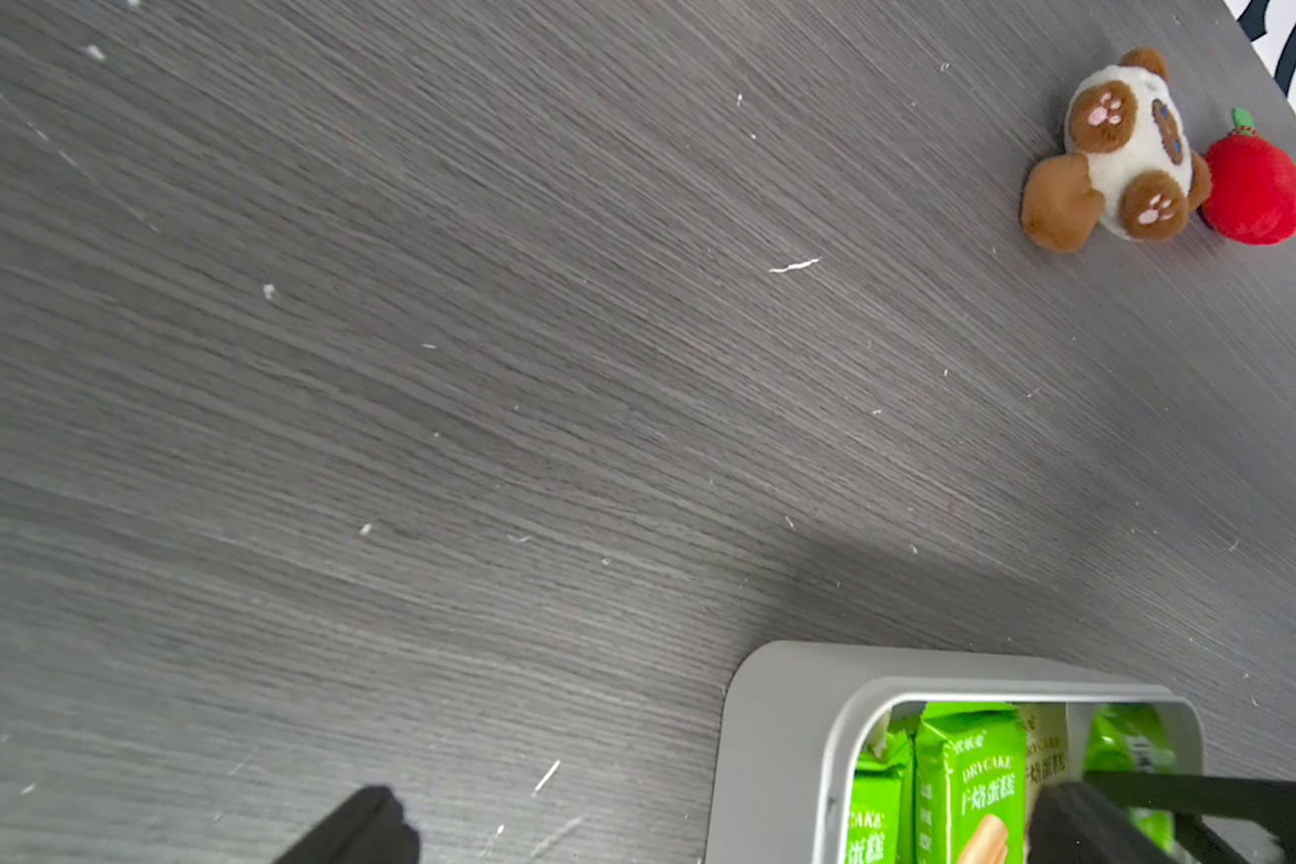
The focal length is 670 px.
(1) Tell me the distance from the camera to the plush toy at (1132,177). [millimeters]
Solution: approximately 304 millimeters
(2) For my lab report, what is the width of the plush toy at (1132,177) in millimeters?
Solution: approximately 83 millimeters
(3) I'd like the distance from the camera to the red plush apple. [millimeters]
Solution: approximately 379 millimeters
